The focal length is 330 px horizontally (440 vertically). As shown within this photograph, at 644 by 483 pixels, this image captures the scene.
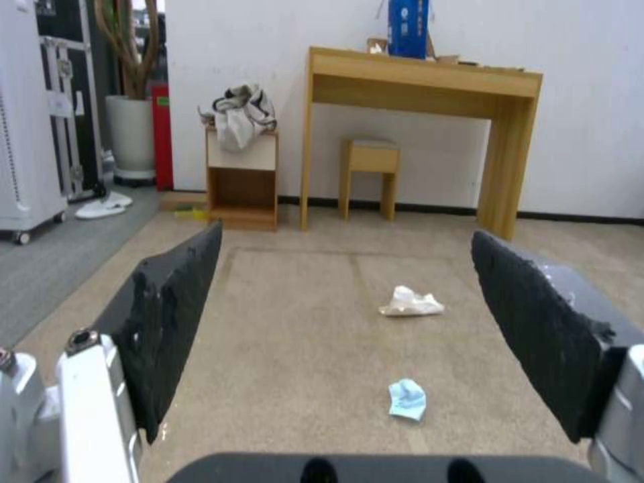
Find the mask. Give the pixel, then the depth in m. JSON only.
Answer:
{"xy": [408, 398], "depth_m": 0.906}

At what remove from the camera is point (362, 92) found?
217.1 cm

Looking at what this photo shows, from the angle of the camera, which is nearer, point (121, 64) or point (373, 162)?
point (373, 162)

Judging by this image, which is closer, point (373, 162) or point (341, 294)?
point (341, 294)

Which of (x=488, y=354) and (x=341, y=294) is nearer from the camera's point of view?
(x=488, y=354)

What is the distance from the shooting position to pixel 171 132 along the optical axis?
7.420 ft

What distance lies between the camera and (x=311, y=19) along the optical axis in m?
2.14

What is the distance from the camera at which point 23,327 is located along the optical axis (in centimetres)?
104.3

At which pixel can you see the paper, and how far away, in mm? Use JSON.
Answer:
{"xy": [410, 302], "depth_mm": 1268}

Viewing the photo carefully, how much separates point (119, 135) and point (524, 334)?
2783 mm

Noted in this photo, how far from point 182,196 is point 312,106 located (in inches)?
39.35

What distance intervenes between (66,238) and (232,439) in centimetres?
141.2

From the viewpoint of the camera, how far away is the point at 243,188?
205.9 centimetres

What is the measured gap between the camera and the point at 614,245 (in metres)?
2.22

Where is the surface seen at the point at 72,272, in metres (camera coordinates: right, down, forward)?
(-1.036, 0.102, 1.354)

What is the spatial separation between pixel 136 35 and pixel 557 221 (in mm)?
3574

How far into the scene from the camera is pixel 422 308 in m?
1.30

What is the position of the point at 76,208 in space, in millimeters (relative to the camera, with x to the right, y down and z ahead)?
(-1485, -144, 1968)

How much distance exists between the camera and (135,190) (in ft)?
7.83
